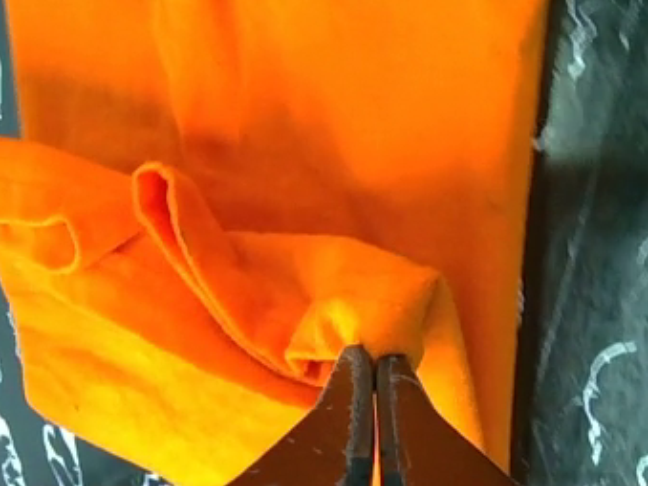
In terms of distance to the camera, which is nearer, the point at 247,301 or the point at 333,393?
the point at 333,393

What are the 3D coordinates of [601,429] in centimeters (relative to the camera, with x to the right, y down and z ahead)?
(7.9, 5.3, 20.5)

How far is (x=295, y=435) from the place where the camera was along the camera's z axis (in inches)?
3.82

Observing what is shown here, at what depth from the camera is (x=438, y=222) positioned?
0.670ft

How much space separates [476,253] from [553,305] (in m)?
0.027

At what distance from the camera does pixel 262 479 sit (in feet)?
0.272

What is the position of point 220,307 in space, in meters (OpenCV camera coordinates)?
(-0.025, 0.016, 0.188)

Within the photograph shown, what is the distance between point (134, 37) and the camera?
0.247 meters

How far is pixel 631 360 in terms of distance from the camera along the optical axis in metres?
0.195

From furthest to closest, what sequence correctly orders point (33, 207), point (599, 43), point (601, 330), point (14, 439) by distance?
point (14, 439) → point (33, 207) → point (601, 330) → point (599, 43)

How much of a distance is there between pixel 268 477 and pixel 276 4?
0.158 m

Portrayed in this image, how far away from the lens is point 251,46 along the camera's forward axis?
0.220 metres

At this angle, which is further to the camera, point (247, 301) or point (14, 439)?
point (14, 439)

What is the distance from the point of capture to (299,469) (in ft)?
0.281

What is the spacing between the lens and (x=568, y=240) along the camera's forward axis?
0.195 m

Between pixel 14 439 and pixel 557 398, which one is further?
pixel 14 439

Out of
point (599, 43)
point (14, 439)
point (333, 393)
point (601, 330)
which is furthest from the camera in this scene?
point (14, 439)

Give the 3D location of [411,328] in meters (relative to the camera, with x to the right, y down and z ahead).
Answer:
(0.018, 0.018, 0.154)

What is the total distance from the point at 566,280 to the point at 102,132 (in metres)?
0.168

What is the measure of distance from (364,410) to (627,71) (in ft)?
0.372

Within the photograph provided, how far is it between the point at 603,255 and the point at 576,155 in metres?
0.027

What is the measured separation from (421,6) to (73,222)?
110 mm

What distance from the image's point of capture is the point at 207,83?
0.230m
